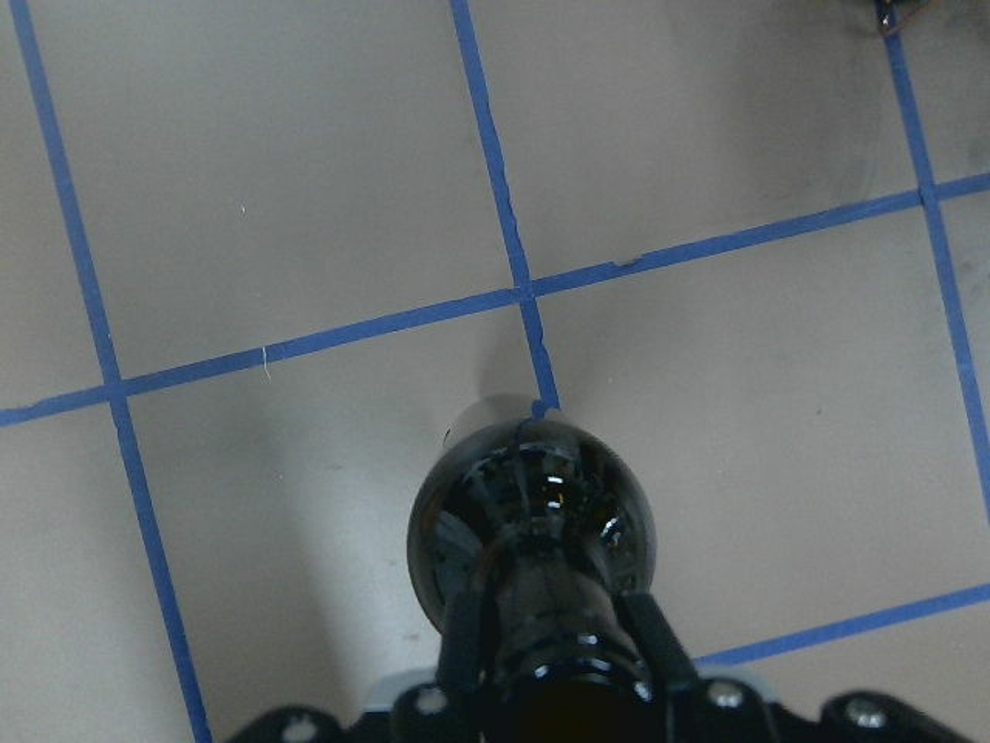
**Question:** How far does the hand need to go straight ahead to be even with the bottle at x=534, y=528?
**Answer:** 21 mm

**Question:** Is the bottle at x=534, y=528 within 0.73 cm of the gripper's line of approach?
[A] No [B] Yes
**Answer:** A

